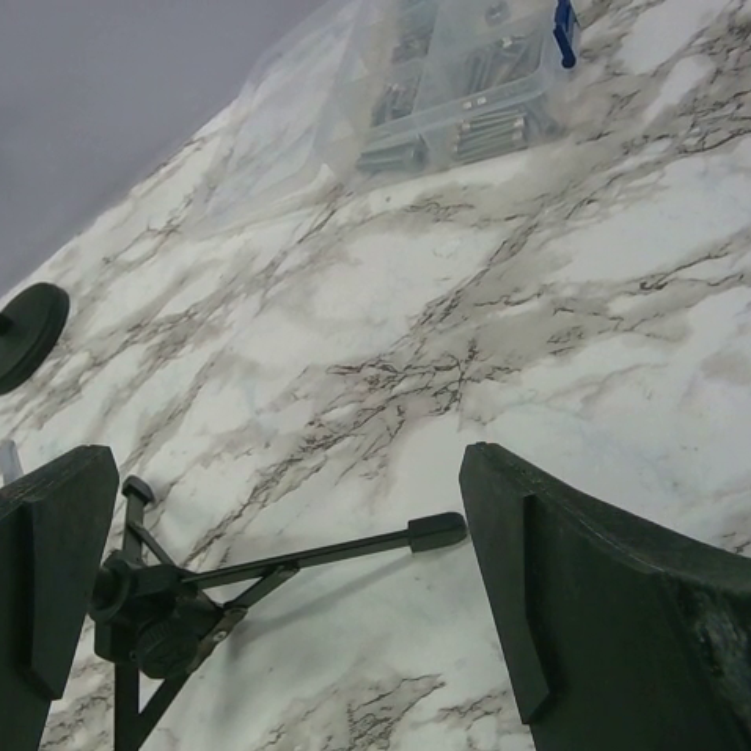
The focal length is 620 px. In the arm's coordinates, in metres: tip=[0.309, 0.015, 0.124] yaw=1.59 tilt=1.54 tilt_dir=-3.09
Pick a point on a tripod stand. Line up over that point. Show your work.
Tripod stand: pixel (159, 627)
Going straight down, the gripper lands at: (472, 589)
Gap right in the image ≈ -0.094 m
Gap up in the image ≈ -0.012 m
Image right, in the arm's axes = (cos(yaw), sin(yaw)) = (cos(1.59), sin(1.59)) = (-0.019, 1.000)
Image up, in the arm's axes = (-sin(yaw), cos(yaw)) = (-1.000, -0.019)
Move = gap right × image right + gap up × image up = -0.094 × (-0.019, 1.000) + (-0.012) × (-1.000, -0.019) = (0.014, -0.094) m
New position = tip + move = (0.309, 0.015) + (0.014, -0.094) = (0.323, -0.079) m
Distance to move = √(0.014² + (-0.094)²) = 0.095 m
Lined up already (within 0.02 m)? 0.095 ≥ 0.02, so no
